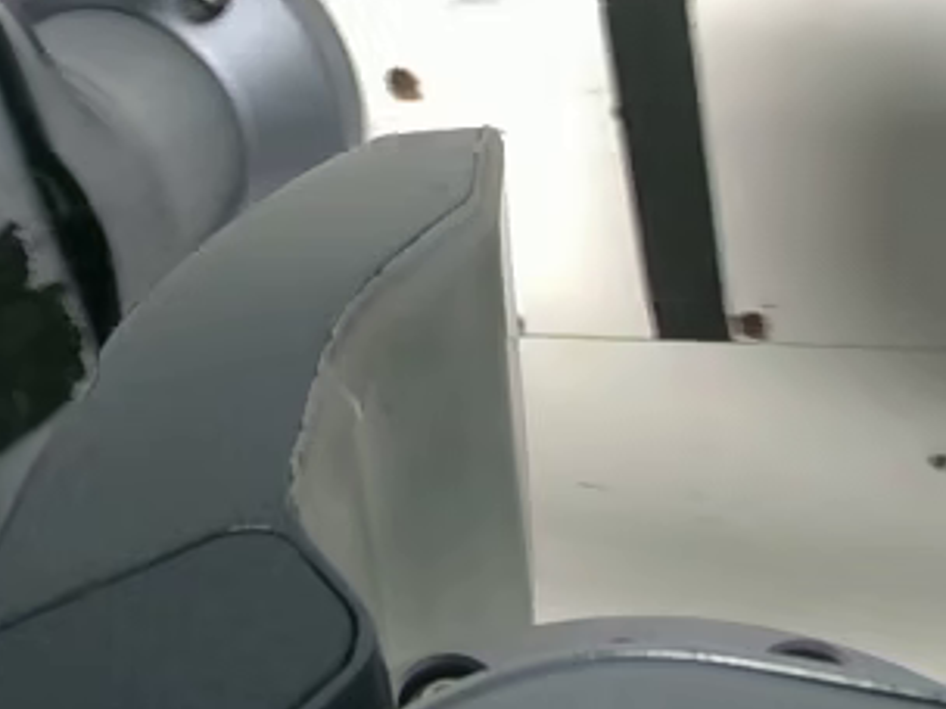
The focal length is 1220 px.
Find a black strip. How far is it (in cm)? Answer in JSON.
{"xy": [639, 20], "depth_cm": 26.9}
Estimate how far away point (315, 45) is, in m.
0.289
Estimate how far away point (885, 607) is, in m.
0.333
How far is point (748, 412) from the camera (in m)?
0.314
